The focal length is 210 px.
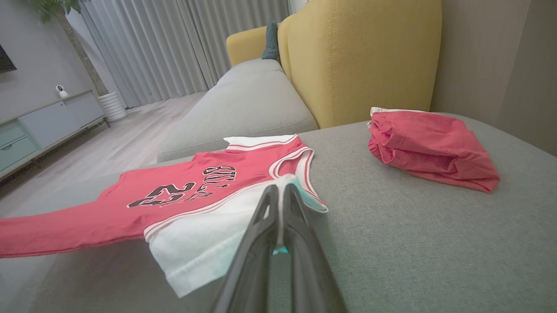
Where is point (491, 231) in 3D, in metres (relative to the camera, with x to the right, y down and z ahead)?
(0.221, 0.061, 0.214)

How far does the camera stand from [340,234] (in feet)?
0.798

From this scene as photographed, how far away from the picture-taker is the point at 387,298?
18.8cm

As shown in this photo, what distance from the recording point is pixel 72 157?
2.063 metres

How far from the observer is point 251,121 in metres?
0.718

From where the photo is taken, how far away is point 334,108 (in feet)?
2.019

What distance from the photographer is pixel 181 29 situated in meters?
3.208

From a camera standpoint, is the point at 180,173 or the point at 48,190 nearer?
the point at 180,173

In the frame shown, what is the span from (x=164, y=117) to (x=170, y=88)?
1.369 m

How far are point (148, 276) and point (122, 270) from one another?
0.043 meters

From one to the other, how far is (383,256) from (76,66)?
4.033 metres

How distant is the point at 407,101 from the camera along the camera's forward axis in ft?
1.937

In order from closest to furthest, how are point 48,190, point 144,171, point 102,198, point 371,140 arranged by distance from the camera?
1. point 371,140
2. point 102,198
3. point 144,171
4. point 48,190

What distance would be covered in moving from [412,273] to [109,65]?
15.146 ft

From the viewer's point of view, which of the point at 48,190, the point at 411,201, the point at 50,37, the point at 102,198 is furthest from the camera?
the point at 50,37

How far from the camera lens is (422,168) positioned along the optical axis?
0.281 meters

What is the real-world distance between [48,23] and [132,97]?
4.584 feet

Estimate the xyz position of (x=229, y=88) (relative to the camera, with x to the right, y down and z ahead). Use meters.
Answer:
(-0.280, -0.481, 1.212)

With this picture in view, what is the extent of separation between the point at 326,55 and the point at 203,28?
353.3cm

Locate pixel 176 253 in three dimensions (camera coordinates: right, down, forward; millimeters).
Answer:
(-69, 53, 143)

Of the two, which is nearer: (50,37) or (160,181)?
(160,181)

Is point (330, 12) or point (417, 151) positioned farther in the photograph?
point (330, 12)

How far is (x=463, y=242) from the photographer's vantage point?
0.211m
